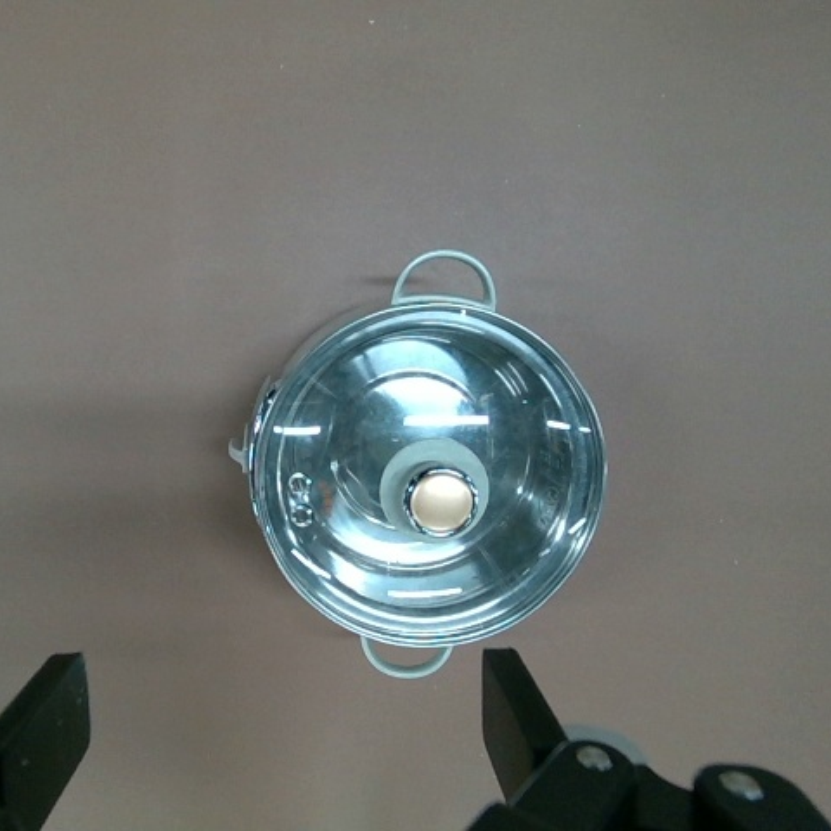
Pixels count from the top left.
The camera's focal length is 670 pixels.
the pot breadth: 0.24m
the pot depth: 0.42m
